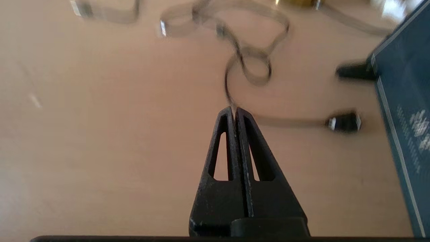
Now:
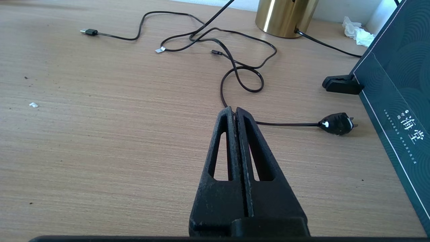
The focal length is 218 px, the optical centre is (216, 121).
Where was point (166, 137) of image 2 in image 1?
[169, 135]
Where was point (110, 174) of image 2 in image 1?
[117, 175]
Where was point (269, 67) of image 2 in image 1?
[279, 47]
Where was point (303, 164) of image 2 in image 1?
[306, 164]
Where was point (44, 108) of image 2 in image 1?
[46, 103]
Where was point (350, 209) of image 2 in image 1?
[346, 211]
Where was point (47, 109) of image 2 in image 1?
[49, 103]
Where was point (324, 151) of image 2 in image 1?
[328, 149]
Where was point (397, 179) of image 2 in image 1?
[398, 180]
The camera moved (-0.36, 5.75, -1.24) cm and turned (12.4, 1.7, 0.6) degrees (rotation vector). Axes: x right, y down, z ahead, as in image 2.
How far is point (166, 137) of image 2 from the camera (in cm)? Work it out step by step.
Match in image 1: (169, 135)
Lens distortion: small
Corrected for the turn = (169, 135) rotated by (-12.4, -1.7, -0.6) degrees = (161, 185)
Disparity in y = 185 - 137 = 48 px
Pixels from centre = 185 - 121 = 64 px
Depth = (focal length * move down - pixels from centre * move ahead) / disparity = (218 * 5.75 - 64 * (-1.24)) / 48 = (1253.5 - (-79.36)) / 48 = 1332.86 / 48 = 27.8 cm
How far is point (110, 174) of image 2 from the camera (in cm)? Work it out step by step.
Match in image 1: (117, 175)
Lens distortion: small
Corrected for the turn = (117, 175) rotated by (-12.4, -1.7, -0.6) degrees = (101, 231)
Disparity in y = 231 - 174 = 57 px
Pixels from centre = 231 - 121 = 110 px
Depth = (focal length * move down - pixels from centre * move ahead) / disparity = (218 * 5.75 - 110 * (-1.24)) / 57 = (1253.5 - (-136.4)) / 57 = 1389.9 / 57 = 24.4 cm
